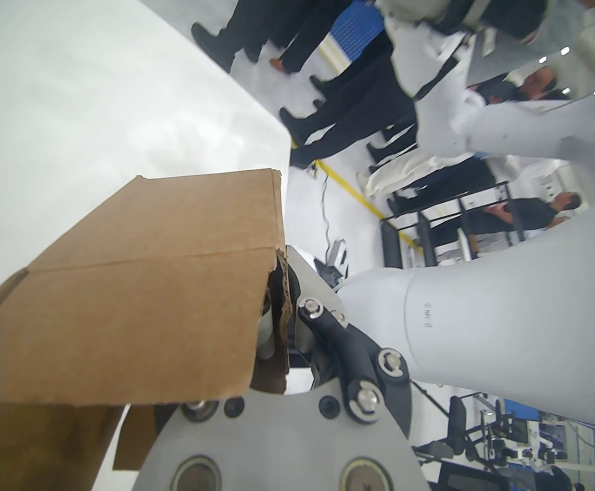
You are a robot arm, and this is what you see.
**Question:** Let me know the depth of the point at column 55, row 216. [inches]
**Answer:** 9.2

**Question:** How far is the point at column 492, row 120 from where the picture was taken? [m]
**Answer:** 0.361

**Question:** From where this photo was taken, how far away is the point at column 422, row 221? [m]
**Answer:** 2.134

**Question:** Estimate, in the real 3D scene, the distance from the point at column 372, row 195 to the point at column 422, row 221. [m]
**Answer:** 0.557

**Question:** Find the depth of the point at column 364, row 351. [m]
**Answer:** 0.075

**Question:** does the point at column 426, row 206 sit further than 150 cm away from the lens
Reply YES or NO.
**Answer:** YES

